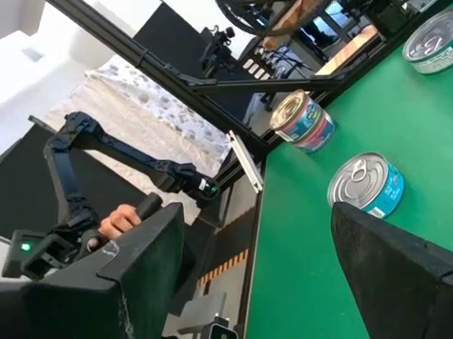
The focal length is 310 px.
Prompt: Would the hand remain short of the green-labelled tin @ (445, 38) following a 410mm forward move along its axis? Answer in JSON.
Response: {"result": false}

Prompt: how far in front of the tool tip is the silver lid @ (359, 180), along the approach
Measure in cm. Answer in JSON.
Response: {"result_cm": 24.0}

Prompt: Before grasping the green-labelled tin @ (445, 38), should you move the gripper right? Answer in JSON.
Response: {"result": true}

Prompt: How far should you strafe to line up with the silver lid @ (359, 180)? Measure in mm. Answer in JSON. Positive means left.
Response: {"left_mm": -135}

